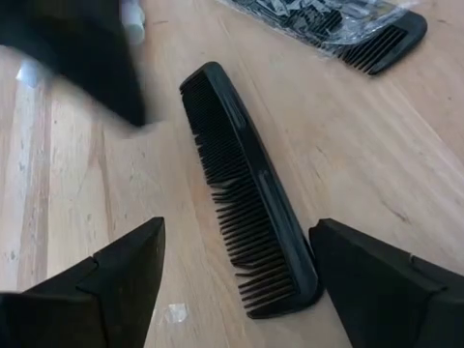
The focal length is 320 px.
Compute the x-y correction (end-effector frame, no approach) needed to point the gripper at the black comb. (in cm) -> right 0.6 centimeters, then up 0.4 centimeters
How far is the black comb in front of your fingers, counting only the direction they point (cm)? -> about 2.1 centimeters
